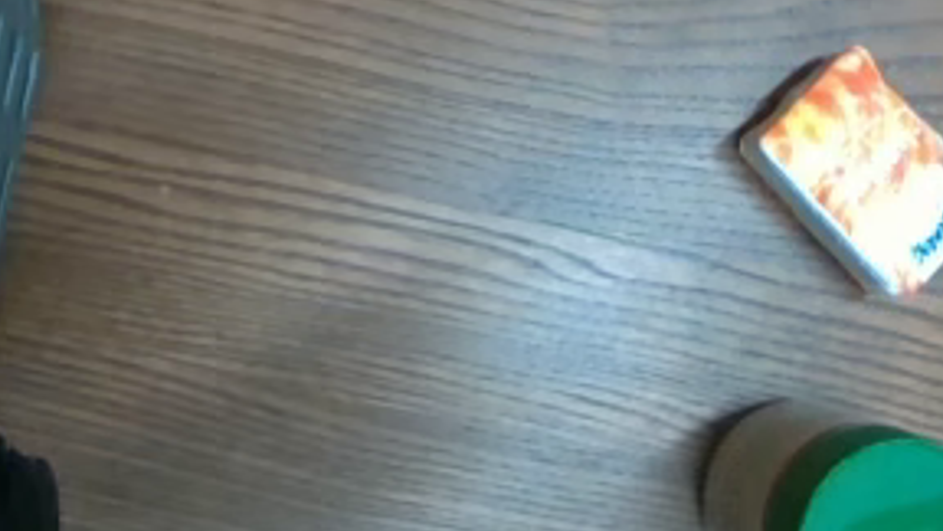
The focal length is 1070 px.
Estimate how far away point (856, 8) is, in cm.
40.4
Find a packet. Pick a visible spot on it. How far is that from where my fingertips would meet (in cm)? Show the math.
Where the fingertips would meet: pixel (524, 498), depth ≈ 9.5 cm
Packet: pixel (846, 152), depth ≈ 36.4 cm
Ahead = object depth - fingertip depth = 36.4 - 9.5 = 26.9 cm
Right of the fingertips ≈ 10.7 cm
Down from the fingertips ≈ -2.3 cm
Distance = sqrt(ahead^2 + right^2 + down^2) = sqrt(26.9^2 + 10.7^2 + (-2.3)^2) = 29.0 cm
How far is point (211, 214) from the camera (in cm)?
36.1
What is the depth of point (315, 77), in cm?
37.2
